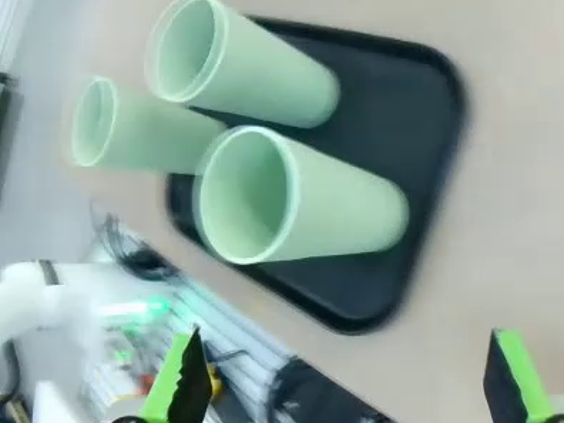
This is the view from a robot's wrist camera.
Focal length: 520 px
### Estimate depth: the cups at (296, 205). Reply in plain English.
From where the picture was taken, the cups at (296, 205) is about 11.8 inches away.

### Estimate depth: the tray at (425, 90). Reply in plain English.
From where the picture was taken, the tray at (425, 90) is about 16.7 inches away.

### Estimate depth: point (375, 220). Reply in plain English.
From where the picture was taken, point (375, 220) is about 15.3 inches away.

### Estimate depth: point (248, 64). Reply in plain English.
From where the picture was taken, point (248, 64) is about 15.1 inches away.

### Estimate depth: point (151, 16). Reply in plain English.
From where the picture was taken, point (151, 16) is about 27.9 inches away.

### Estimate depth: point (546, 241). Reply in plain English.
From where the picture was taken, point (546, 241) is about 13.7 inches away.

